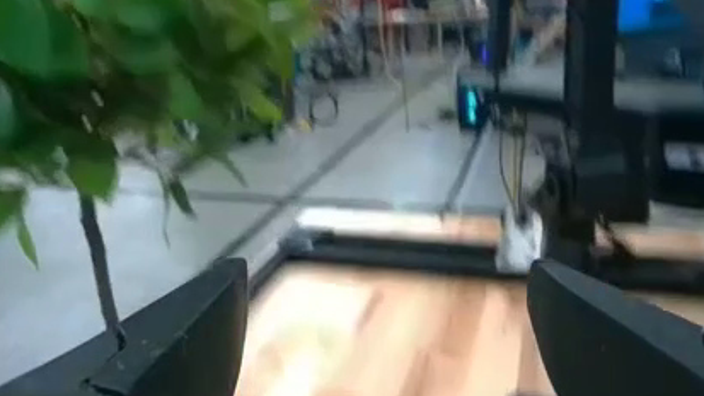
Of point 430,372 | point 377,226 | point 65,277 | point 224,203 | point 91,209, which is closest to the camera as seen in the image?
point 91,209

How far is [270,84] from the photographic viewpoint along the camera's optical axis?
30.3cm

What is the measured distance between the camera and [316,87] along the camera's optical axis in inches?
216.35

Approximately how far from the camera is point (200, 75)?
9.85 inches

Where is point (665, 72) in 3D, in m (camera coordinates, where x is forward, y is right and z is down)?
(1.024, 0.581, -0.233)

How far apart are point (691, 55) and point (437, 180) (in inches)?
96.80

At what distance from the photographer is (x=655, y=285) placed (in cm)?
62.5

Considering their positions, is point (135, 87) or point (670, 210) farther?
point (670, 210)

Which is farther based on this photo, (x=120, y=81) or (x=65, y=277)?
(x=65, y=277)

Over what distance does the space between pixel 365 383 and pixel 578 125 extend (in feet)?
1.118

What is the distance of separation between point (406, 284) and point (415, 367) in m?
0.158

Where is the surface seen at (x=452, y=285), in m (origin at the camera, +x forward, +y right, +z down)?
(0.677, 0.122, 0.107)

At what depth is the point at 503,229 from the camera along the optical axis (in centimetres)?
74.9

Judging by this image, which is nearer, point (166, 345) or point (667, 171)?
point (166, 345)

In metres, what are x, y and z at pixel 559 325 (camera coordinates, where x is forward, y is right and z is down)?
(0.095, 0.035, 0.022)

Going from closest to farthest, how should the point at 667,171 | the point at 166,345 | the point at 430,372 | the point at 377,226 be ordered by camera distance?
1. the point at 166,345
2. the point at 667,171
3. the point at 430,372
4. the point at 377,226

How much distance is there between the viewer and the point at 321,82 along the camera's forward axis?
18.004 feet

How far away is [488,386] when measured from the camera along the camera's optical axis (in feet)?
1.672

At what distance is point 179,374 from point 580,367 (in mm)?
62

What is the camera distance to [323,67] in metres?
5.292

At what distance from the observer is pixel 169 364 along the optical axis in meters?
0.069

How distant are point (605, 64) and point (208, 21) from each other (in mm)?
453

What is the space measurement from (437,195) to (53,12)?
3.107 m
